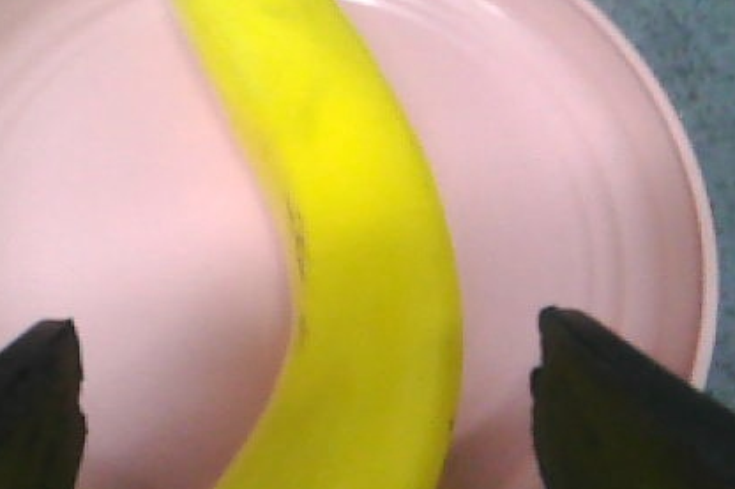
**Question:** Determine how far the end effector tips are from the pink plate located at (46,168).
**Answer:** 5.2 in in a straight line.

